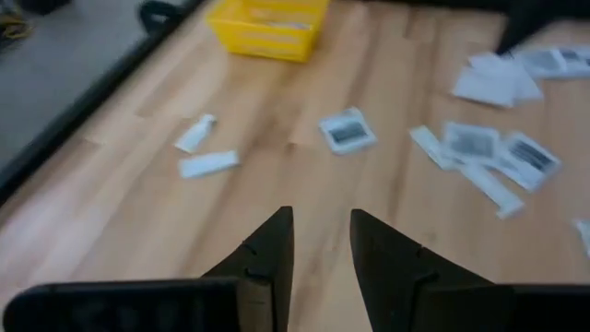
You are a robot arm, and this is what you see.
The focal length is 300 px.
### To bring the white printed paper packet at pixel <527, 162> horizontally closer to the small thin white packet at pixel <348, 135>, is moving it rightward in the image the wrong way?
yes

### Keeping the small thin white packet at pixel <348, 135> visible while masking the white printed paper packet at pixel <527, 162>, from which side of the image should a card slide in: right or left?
right

